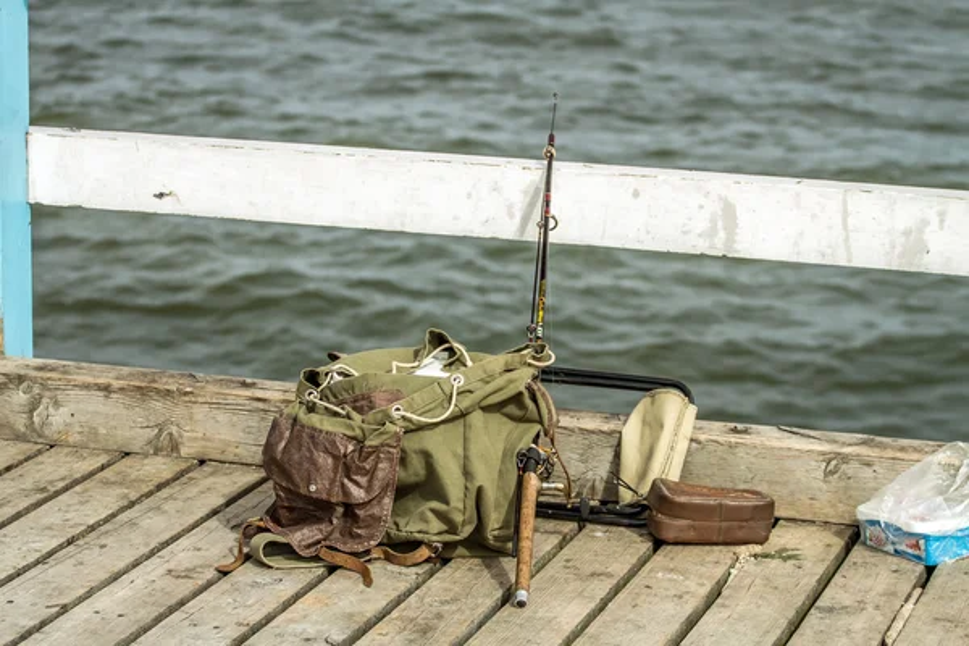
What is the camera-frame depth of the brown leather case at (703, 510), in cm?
565.5
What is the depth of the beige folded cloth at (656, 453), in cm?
593.7
